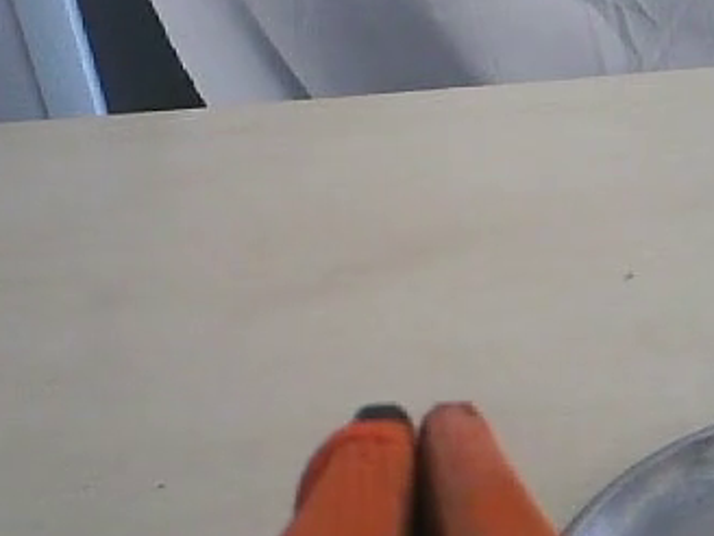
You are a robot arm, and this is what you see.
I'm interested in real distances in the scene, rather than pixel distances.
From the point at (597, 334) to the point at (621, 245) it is 66 millimetres.
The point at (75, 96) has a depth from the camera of 947 millimetres.
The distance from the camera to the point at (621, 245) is 480 millimetres.
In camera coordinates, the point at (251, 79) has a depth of 820 millimetres.
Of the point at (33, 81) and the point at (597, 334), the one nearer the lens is the point at (597, 334).
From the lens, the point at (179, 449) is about 410 millimetres away.
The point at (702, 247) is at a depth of 470 millimetres.
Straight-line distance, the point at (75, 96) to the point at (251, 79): 208 millimetres.
